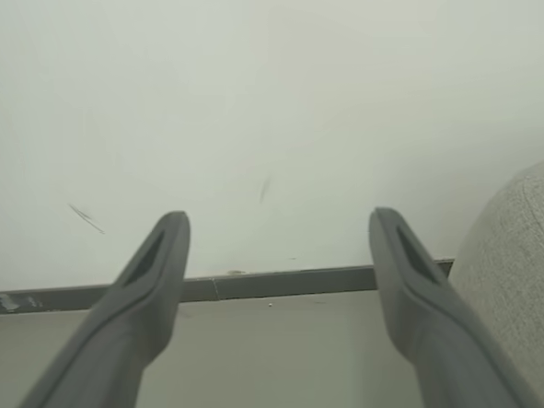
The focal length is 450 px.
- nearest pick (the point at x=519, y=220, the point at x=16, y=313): point at x=519, y=220
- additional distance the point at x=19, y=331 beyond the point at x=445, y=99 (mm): 206
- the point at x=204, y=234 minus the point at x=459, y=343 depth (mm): 599
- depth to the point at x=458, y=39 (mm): 504
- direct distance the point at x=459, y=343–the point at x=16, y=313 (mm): 878
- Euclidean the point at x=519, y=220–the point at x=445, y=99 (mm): 283
